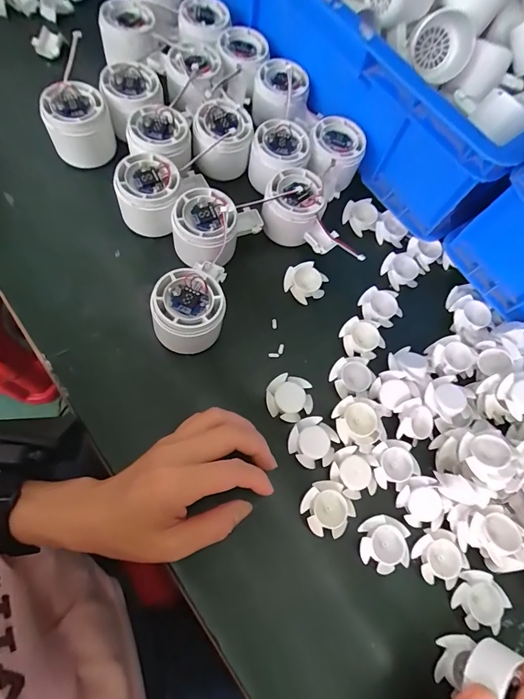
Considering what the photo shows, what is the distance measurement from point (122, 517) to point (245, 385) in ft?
0.458

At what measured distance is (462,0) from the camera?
0.385 metres

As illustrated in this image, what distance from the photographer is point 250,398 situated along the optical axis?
330 mm

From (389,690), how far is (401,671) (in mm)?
16

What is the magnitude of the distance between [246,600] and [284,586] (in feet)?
0.104

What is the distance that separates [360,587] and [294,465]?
0.107 meters

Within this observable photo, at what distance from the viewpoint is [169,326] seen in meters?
0.291

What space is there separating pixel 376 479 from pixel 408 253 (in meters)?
0.236

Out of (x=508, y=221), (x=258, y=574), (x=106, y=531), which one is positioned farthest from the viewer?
(x=508, y=221)

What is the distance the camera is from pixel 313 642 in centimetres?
29.4

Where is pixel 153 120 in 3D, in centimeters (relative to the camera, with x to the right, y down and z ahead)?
(-10.3, -21.8, 36.2)

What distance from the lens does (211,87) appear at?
0.387m

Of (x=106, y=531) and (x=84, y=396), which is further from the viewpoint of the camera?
(x=84, y=396)

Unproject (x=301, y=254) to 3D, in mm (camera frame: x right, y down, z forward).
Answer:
(40, -96, 384)

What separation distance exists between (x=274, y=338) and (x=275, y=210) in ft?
0.386

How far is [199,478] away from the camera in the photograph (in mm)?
250

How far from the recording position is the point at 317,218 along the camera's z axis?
36.4 centimetres

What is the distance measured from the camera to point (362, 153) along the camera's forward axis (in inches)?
15.24

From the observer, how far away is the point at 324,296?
1.240 feet

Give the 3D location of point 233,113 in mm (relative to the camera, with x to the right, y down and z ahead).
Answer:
(-28, -235, 378)

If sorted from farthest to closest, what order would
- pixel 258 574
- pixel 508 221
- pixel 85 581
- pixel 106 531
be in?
pixel 85 581
pixel 508 221
pixel 258 574
pixel 106 531

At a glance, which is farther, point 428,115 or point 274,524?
point 428,115

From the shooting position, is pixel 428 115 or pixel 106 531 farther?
pixel 428 115
